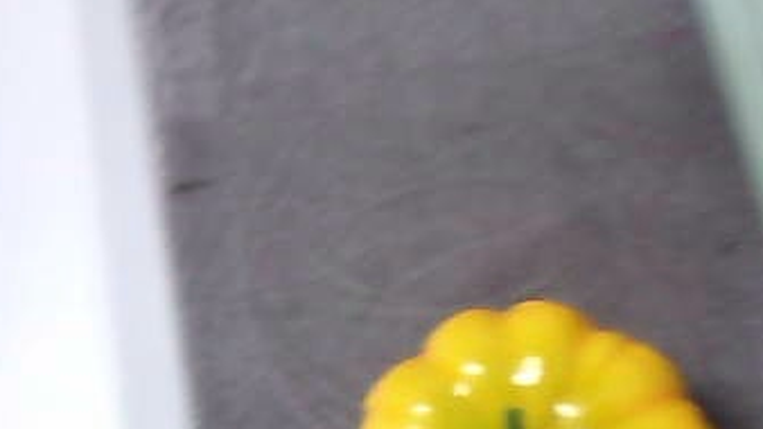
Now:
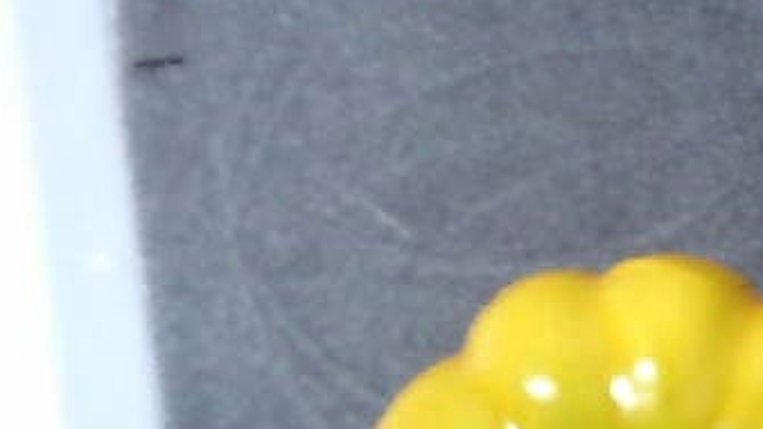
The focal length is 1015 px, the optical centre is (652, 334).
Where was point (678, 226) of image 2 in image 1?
[539, 283]
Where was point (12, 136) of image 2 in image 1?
[85, 233]
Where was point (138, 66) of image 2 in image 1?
[177, 188]
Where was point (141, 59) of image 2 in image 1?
[179, 184]
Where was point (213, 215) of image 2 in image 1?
[229, 282]
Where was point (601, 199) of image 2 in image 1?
[489, 268]
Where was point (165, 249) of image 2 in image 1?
[196, 304]
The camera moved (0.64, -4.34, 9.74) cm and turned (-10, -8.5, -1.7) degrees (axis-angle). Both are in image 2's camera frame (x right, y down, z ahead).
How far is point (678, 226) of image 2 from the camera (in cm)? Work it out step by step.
Match in image 1: (539, 283)
Lens distortion: small
With the camera's turn undone = (539, 283) rotated by (10, 8.5, 1.7) degrees = (694, 101)
Disparity in y = 101 - 226 = -125 px
Pixels from centre = 101 - 334 = -233 px
Depth = (focal length × move down - pixels from centre × move ahead) / disparity = (1015 × (-4.34) - (-233) × 9.74) / (-125) = (-4405.1 - (-2269.42)) / (-125) = -2135.68 / (-125) = 17.1 cm
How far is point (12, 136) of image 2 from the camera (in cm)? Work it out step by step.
Match in image 1: (85, 233)
Lens distortion: small
With the camera's turn undone = (85, 233) rotated by (10, 8.5, 1.7) degrees = (260, 48)
Disparity in x = 260 - 12 = 248 px
Pixels from centre = 260 - 652 = -392 px
Depth = (focal length × move right - pixels from centre × move ahead) / disparity = (1015 × 0.64 - (-392) × 9.74) / 248 = (649.6 - (-3818.08)) / 248 = 4467.68 / 248 = 18.0 cm
